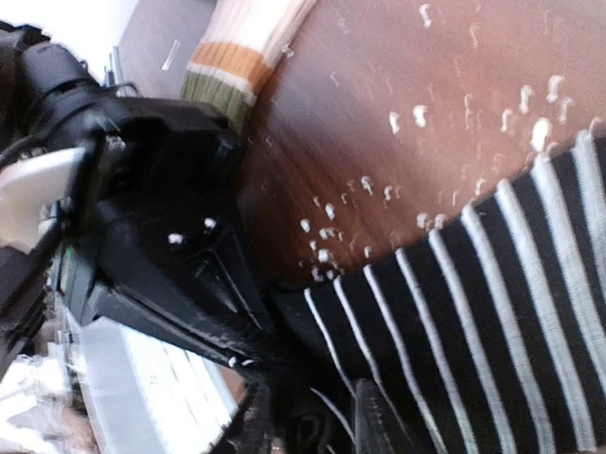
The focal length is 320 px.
1. does the striped sock at (x=492, y=312) fall within 13 cm of gripper tips
Options: Yes | No
Yes
